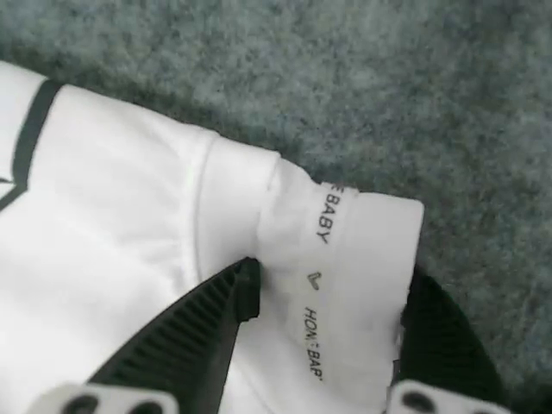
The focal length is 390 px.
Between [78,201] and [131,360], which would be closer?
[131,360]

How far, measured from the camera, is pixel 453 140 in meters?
0.139

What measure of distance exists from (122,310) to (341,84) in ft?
0.356

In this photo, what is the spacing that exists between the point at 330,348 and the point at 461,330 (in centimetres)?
4.7

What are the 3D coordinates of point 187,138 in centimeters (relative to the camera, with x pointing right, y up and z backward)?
(-3.1, 2.2, -12.4)

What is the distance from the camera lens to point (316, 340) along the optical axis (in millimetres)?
130

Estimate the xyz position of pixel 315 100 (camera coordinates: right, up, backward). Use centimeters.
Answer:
(1.1, 3.7, -13.7)

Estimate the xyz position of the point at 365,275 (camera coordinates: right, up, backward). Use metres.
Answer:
(0.025, -0.021, -0.120)

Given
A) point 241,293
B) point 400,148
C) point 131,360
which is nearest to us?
point 131,360

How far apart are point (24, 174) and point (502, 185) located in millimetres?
164

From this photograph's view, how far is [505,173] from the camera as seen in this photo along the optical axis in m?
0.143

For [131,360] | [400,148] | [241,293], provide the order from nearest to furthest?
[131,360] → [241,293] → [400,148]

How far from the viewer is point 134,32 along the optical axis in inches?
5.12

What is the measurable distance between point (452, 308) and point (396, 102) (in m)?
0.071

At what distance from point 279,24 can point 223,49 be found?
0.021 meters

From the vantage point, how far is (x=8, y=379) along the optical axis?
0.133 metres

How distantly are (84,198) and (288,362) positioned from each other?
88 mm

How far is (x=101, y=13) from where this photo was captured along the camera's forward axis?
0.420 feet

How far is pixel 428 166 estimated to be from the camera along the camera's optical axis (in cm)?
14.1

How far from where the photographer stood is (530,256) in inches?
5.87

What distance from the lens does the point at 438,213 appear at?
0.144m

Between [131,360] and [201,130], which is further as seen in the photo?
[201,130]

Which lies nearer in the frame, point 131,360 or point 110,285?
point 131,360
